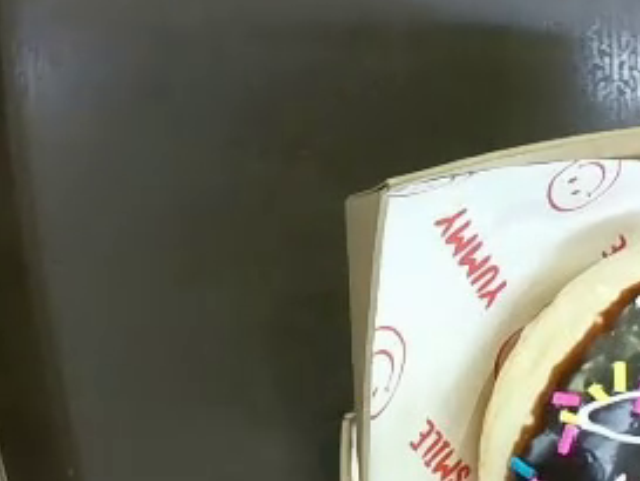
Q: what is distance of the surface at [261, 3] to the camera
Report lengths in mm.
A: 281 millimetres
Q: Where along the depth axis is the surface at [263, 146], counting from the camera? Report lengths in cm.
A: 29.5 centimetres
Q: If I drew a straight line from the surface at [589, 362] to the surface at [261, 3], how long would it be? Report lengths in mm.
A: 187 millimetres
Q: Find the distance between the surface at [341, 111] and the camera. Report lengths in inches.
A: 11.4 inches
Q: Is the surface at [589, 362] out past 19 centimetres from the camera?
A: No
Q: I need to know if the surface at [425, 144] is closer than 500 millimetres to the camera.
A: Yes
